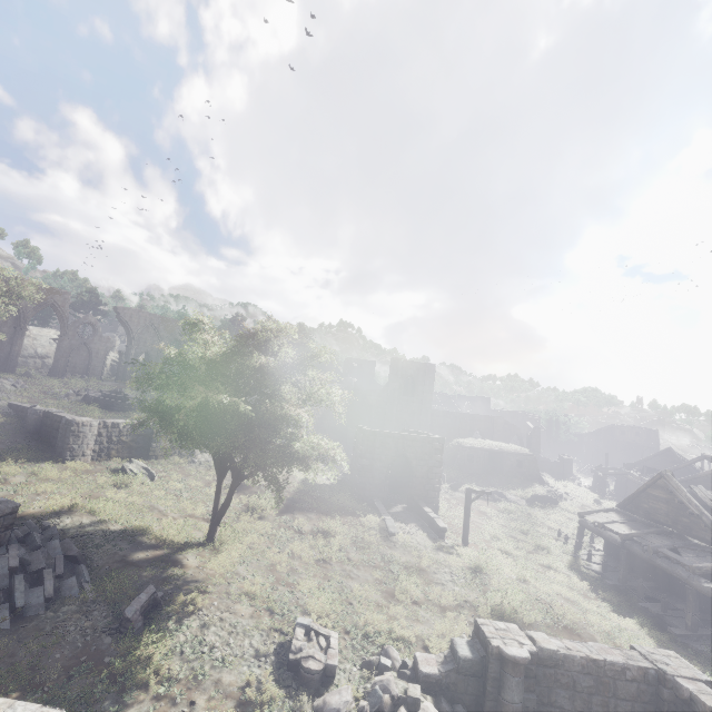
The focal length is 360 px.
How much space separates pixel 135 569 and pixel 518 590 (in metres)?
14.6

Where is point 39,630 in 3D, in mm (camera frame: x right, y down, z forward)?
(-8182, 7089, 9203)

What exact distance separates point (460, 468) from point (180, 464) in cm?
2724

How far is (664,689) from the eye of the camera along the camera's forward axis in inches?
375

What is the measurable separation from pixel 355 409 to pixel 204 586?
34.1 metres

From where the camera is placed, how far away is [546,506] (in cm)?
3206

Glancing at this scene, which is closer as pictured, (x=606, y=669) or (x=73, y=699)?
(x=73, y=699)

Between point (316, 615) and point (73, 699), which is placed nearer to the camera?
point (73, 699)

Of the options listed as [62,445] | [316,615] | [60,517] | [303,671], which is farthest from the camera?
[62,445]

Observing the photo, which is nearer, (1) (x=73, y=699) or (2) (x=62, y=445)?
(1) (x=73, y=699)

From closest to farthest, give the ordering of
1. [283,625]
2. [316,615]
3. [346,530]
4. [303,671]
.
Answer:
[303,671], [283,625], [316,615], [346,530]

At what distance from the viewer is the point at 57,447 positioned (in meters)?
20.1

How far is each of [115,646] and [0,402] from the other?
26345mm

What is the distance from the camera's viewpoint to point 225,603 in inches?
455

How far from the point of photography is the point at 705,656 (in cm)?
1438

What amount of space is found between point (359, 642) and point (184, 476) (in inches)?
613

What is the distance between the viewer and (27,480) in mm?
16625

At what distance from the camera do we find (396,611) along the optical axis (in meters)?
13.3

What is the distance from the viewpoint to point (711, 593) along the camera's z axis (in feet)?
48.8

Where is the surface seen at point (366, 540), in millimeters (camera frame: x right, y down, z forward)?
(531, 9253, 17891)

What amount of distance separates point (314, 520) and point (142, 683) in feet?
36.9

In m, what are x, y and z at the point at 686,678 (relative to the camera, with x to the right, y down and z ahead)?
(8.86, 8.62, 9.53)

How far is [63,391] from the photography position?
32062 millimetres
